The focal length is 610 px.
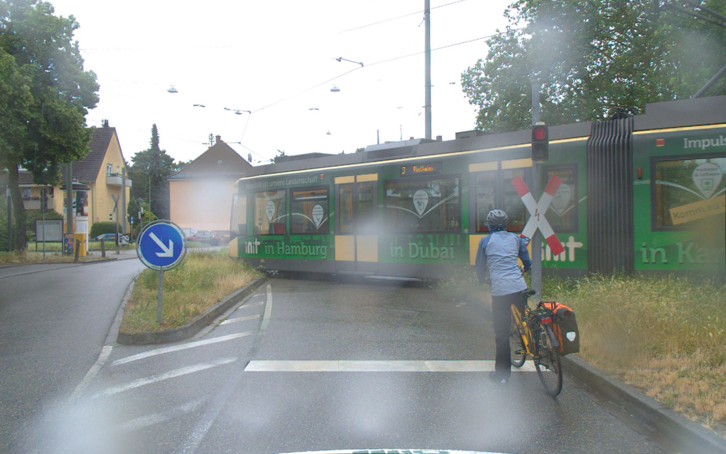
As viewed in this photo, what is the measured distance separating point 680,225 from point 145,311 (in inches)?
363

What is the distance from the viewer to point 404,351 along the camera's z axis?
24.2 ft

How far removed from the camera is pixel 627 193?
36.3 ft

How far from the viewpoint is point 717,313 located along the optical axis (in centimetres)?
664

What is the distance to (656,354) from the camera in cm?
643

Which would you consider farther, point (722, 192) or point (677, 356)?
point (722, 192)

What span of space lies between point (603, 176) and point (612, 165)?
26 cm

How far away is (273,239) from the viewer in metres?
18.0

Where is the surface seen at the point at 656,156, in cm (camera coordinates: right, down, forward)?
(512, -113, 1088)

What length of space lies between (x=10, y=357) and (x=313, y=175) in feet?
33.8

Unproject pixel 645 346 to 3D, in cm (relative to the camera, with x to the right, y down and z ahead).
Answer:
(295, 125, 650)

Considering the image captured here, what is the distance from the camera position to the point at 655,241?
10877 mm

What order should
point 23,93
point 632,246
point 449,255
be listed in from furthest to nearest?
point 23,93, point 449,255, point 632,246

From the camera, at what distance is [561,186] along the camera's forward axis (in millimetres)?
11897

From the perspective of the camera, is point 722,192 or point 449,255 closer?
point 722,192

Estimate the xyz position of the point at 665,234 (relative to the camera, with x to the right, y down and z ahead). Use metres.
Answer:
(5.25, 0.19, 10.79)

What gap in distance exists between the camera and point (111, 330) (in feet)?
27.4

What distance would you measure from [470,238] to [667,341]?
6764 millimetres

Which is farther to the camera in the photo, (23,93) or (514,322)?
(23,93)

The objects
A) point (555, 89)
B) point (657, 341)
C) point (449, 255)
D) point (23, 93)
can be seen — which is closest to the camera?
point (657, 341)

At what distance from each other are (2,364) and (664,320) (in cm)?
767

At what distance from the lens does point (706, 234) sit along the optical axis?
10.5 meters

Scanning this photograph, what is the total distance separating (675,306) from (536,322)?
2148mm
